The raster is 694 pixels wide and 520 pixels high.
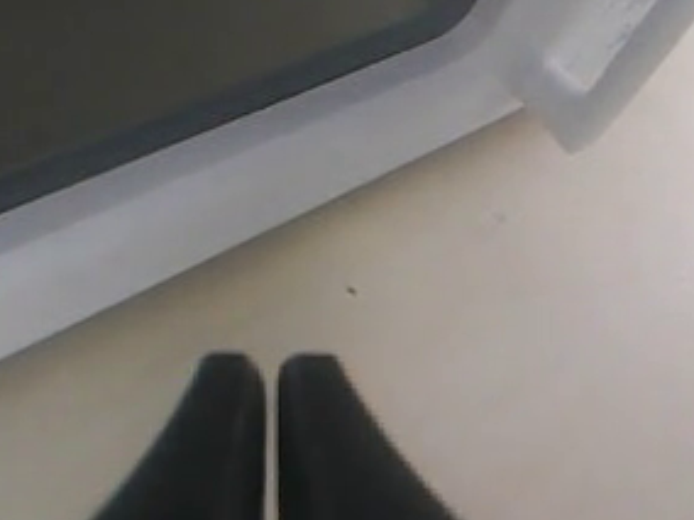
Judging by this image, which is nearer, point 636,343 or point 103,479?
point 103,479

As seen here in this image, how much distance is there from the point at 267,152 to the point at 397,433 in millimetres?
92

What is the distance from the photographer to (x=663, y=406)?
0.400 metres

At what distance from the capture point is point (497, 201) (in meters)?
0.432

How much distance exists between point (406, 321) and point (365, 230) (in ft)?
0.120

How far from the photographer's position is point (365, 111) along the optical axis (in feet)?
1.213

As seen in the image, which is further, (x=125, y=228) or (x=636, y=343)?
(x=636, y=343)

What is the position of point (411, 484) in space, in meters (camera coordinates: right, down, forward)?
(0.005, 0.016, 0.090)

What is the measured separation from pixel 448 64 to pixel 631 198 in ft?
0.363

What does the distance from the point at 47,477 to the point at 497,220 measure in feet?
0.601

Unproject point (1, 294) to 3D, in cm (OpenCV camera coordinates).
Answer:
(-8.8, 0.9, 30.4)

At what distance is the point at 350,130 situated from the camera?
37.1 cm

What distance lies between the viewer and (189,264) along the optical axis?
1.203 ft

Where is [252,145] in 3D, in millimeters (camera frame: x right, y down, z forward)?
(-27, -33, 347)

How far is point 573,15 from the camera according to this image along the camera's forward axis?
0.376 metres

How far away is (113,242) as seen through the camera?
325 mm

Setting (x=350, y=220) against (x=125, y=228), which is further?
(x=350, y=220)

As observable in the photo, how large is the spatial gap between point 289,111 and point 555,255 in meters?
0.123

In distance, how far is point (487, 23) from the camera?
1.243ft

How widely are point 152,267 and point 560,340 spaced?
0.457 ft

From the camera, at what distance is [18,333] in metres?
0.328
